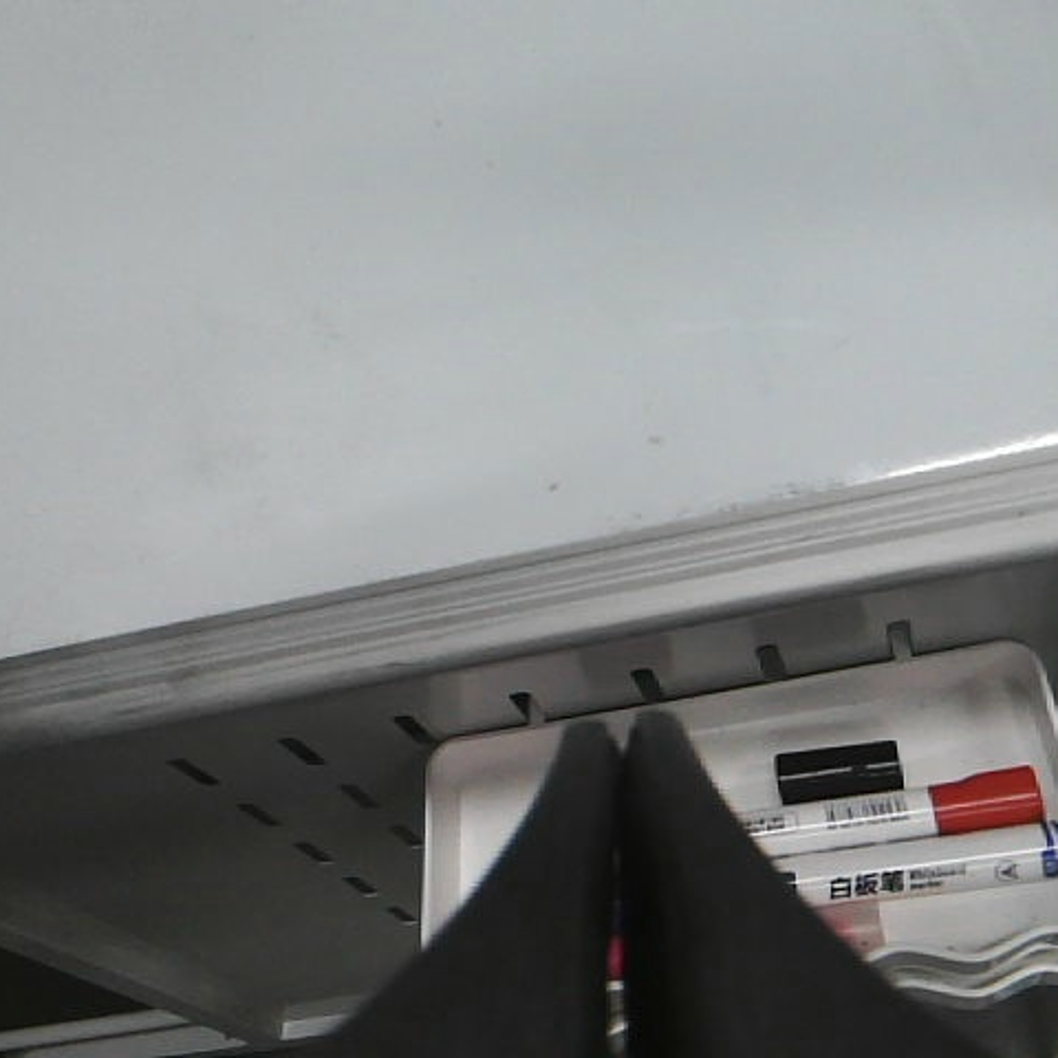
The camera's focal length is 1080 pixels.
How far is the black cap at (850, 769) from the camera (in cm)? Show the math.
True size ≈ 3.7 cm
Endpoints: (779, 780), (899, 763)
Apparent size = sqrt((899 - 779)^2 + (780 - 763)^2) = 121 px
Depth = focal length * true size / apparent size = 1080 * 3.7 / 121 = 33.0 cm
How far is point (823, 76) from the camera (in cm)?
19.9
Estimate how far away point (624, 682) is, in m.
0.34
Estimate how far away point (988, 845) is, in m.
0.31
